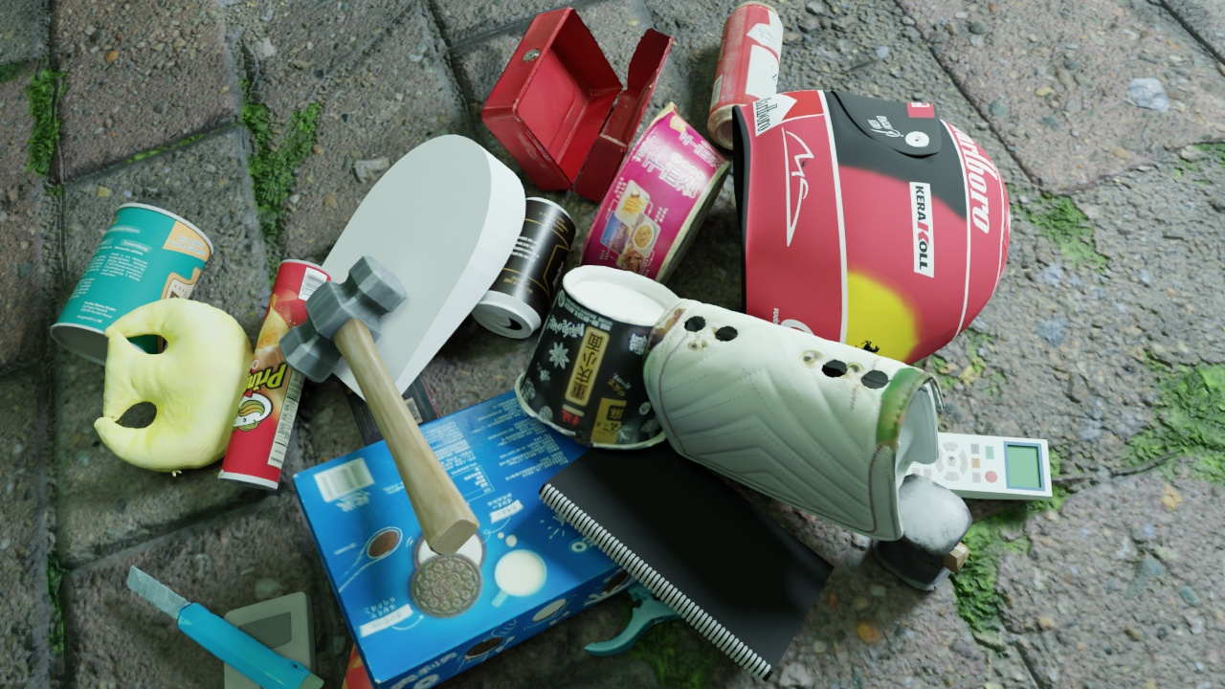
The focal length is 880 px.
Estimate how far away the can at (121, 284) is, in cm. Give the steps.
Edge pixels: (175, 213), (92, 362)
Real size across the line of sight ≈ 17.3 cm
Size in pixels = sqrt((175 - 92)^2 + (362 - 213)^2) = 171 px
Depth = focal length * real size / size in pixels = 880 * 17.3 / 171 = 89.0 cm
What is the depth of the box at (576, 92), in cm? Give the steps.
Edge pixels: (651, 29), (581, 196)
Real size across the line of sight ≈ 18.9 cm
Size in pixels = sqrt((651 - 581)^2 + (196 - 29)^2) = 181 px
Depth = focal length * real size / size in pixels = 880 * 18.9 / 181 = 91.9 cm
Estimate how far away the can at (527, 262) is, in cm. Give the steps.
Edge pixels: (559, 204), (497, 334)
Real size across the line of sight ≈ 14.1 cm
Size in pixels = sqrt((559 - 497)^2 + (334 - 204)^2) = 144 px
Depth = focal length * real size / size in pixels = 880 * 14.1 / 144 = 86.2 cm
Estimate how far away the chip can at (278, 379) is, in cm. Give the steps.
Edge pixels: (308, 261), (244, 485)
Real size across the line of sight ≈ 22.1 cm
Size in pixels = sqrt((308 - 244)^2 + (485 - 261)^2) = 233 px
Depth = focal length * real size / size in pixels = 880 * 22.1 / 233 = 83.5 cm
